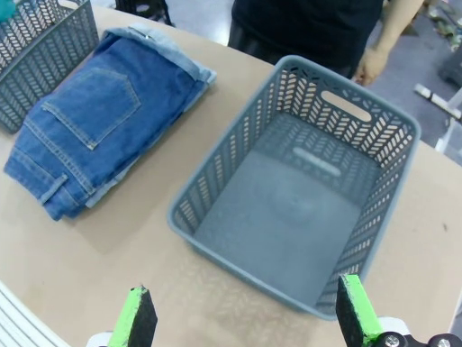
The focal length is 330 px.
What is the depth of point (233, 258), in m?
0.456
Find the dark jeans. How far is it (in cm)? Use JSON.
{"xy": [240, 40], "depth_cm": 75.9}
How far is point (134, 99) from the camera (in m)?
0.485
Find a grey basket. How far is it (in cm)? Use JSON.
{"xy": [289, 203], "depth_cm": 49.3}
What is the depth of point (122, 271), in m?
0.439
